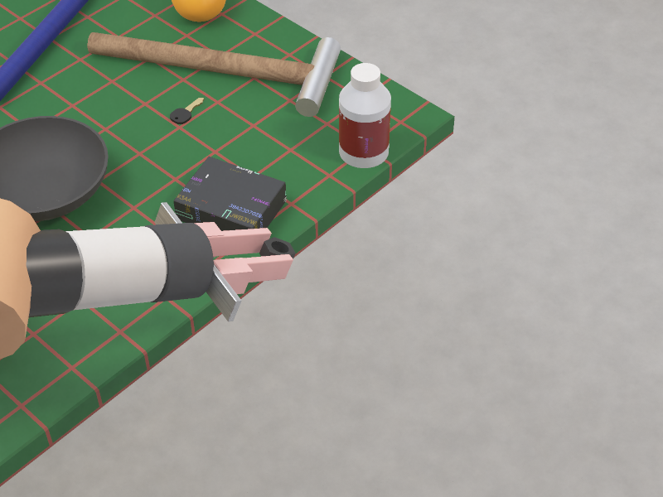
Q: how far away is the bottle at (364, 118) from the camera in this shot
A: The bottle at (364, 118) sits 1.23 meters from the camera.
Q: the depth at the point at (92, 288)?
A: The picture puts the point at (92, 288) at a depth of 0.91 meters.
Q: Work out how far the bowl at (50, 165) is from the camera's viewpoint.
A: The distance between the lens and the bowl at (50, 165) is 1.28 meters.
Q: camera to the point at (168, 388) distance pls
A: The estimated depth of the point at (168, 388) from the camera is 2.24 meters.
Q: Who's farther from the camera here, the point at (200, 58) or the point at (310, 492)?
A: Depth comparison of the point at (200, 58) and the point at (310, 492): the farther is the point at (310, 492).
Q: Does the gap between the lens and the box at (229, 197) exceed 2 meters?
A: No
